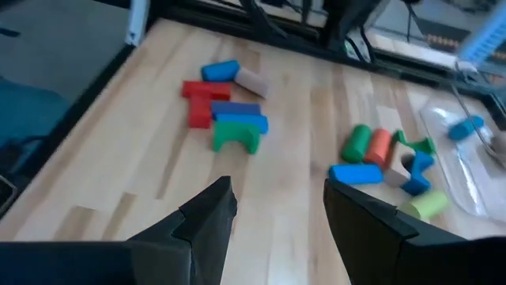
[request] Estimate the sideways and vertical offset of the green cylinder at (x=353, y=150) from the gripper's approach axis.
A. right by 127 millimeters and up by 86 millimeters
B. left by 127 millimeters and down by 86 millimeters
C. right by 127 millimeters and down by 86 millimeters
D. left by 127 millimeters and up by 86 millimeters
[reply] C. right by 127 millimeters and down by 86 millimeters
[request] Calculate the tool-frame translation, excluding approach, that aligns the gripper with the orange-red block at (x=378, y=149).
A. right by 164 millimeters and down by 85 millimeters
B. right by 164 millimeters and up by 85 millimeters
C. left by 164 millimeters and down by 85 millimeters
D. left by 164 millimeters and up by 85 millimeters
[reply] A. right by 164 millimeters and down by 85 millimeters
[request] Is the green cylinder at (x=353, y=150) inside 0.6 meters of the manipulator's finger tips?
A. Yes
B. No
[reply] A. Yes
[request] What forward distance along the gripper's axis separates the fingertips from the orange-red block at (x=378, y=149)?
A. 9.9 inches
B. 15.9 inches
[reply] A. 9.9 inches
